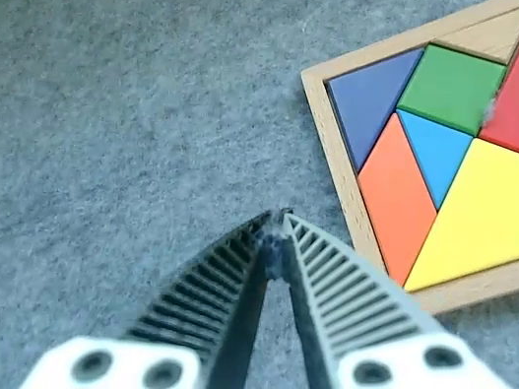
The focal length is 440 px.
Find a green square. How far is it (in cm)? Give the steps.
Pixel: (452, 87)
Endpoints: (414, 73), (488, 101)
Apparent size = sqrt((488 - 414)^2 + (101 - 73)^2) = 79 px
Actual size ≈ 3.4 cm
Distance = focal length * actual size / apparent size = 440 * 3.4 / 79 = 18.9 cm
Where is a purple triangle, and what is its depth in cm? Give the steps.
Pixel: (370, 97)
Endpoints: (336, 78), (393, 111)
Apparent size = sqrt((393 - 336)^2 + (111 - 78)^2) = 66 px
Actual size ≈ 3.2 cm
Distance = focal length * actual size / apparent size = 440 * 3.2 / 66 = 21.3 cm
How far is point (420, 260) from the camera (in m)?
0.171
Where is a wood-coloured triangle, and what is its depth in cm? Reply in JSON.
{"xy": [491, 32], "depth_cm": 20.3}
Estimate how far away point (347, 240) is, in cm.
19.0
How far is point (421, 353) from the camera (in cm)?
7.4
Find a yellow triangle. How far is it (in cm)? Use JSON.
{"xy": [516, 213], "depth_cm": 17.0}
